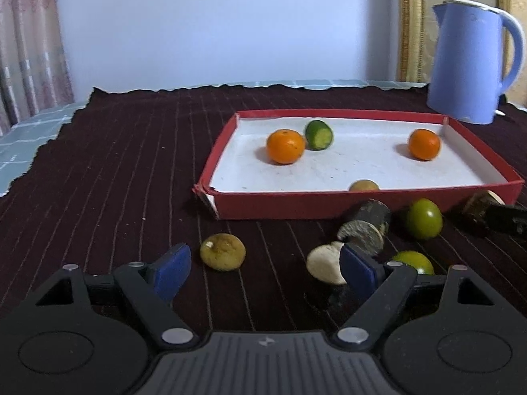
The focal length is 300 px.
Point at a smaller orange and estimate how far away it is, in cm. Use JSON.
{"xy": [285, 145], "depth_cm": 31.5}
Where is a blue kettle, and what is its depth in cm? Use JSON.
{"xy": [467, 84], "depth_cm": 43.2}
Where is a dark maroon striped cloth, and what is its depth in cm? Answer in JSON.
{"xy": [103, 197], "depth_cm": 28.2}
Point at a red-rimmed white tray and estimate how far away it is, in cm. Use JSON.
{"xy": [276, 194], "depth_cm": 22.5}
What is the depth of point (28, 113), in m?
0.749
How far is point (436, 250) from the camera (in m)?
0.204
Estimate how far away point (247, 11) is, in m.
0.819
